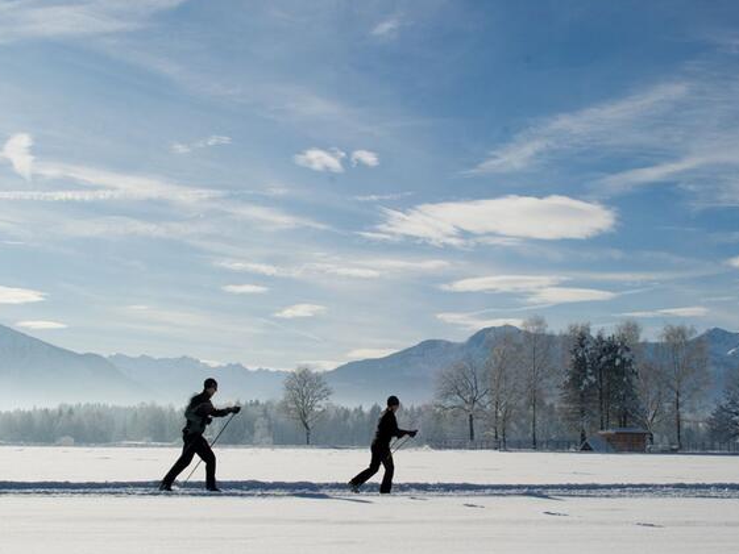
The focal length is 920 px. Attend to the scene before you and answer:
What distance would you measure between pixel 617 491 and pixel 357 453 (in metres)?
39.9

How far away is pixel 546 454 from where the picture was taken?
199 feet

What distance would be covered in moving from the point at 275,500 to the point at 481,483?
5999mm

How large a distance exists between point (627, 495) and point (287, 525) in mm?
9198

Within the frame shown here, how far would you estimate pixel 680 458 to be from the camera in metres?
54.5

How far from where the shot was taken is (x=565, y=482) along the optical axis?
21667mm

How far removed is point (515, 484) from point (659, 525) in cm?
876

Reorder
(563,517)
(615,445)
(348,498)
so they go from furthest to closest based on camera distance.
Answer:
1. (615,445)
2. (348,498)
3. (563,517)

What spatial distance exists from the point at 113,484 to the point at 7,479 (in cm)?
365

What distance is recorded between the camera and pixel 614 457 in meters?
54.0

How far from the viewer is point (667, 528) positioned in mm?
11334

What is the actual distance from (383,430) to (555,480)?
266 inches

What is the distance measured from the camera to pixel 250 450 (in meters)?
63.5

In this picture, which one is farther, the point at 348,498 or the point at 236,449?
the point at 236,449

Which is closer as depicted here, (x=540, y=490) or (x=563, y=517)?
(x=563, y=517)

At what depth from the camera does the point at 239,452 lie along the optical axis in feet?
188

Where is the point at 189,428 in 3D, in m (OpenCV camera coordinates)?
(-3.32, 2.82, 17.46)

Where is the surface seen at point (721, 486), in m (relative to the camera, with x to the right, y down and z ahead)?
(8.13, 4.87, 20.64)

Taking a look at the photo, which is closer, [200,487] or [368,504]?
[368,504]

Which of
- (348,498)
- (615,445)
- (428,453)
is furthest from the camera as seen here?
(615,445)

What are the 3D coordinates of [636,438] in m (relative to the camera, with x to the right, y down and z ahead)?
(22.22, 13.55, 74.77)

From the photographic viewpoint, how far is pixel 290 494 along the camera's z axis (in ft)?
57.1

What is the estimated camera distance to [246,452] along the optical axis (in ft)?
192
